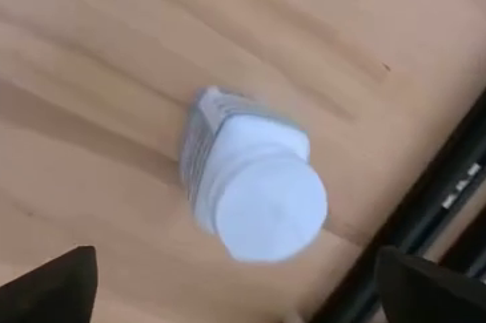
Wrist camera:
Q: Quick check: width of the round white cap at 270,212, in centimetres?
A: About 3.9 cm across.
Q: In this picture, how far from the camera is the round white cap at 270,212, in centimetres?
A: Close to 14.8 cm.
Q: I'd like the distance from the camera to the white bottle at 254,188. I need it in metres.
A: That's 0.146 m.
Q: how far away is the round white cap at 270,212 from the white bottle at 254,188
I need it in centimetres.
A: Around 1.0 cm.
